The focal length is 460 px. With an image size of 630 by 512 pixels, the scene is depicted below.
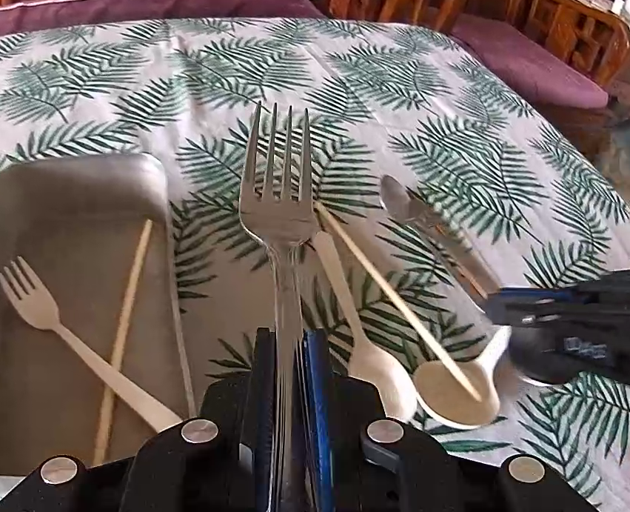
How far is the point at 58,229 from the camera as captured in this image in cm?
28.5

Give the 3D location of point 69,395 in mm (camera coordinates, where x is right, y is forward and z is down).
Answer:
(-132, 215, 78)

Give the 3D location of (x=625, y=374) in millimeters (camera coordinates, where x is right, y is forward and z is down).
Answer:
(116, 136, 45)

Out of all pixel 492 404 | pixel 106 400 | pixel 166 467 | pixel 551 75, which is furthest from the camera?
pixel 551 75

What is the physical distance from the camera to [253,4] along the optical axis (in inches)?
38.78

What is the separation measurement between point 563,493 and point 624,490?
26.5 cm

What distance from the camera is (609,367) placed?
0.142 m

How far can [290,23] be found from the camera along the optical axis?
64.3cm

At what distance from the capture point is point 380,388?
252 mm

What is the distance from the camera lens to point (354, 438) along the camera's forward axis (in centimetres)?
8.4

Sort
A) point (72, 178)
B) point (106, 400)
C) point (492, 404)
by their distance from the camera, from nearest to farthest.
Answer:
point (106, 400) → point (492, 404) → point (72, 178)

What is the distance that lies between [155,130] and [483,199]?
1.036 ft

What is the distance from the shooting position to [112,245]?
0.288m

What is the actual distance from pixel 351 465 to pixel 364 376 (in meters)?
0.186

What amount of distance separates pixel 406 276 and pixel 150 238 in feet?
0.602

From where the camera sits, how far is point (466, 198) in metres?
0.409

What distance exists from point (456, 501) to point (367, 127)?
43.5cm

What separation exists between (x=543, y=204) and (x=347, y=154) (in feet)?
0.695

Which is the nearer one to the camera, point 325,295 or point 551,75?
point 325,295

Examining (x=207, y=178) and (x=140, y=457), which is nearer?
(x=140, y=457)

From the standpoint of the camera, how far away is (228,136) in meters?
0.404

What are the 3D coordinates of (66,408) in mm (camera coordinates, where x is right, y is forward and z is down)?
(-132, 210, 84)
